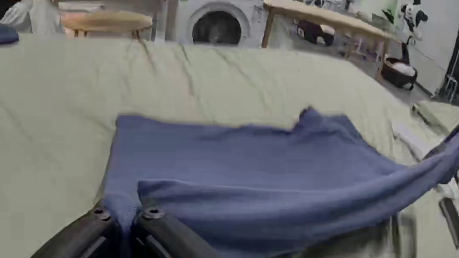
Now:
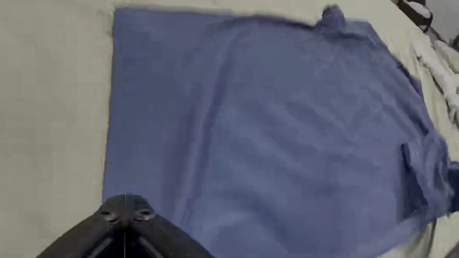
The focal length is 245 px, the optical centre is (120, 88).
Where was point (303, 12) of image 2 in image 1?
[282, 117]
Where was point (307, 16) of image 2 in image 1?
[286, 121]
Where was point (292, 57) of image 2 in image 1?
[266, 162]
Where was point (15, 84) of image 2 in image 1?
[25, 183]
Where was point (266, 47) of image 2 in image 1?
[243, 155]
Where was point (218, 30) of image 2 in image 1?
[202, 141]
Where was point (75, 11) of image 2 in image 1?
[77, 117]
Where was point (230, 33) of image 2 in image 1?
[212, 143]
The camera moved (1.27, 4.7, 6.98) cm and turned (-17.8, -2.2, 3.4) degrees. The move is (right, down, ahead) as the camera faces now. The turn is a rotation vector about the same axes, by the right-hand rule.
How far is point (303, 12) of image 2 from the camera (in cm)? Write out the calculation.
In image 1: (282, 117)
Lens distortion: too large to triangulate
Depth by eye ≈ 43.9 cm
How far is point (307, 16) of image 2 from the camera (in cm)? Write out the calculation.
In image 1: (286, 121)
Lens distortion: too large to triangulate
Depth by eye ≈ 42.9 cm
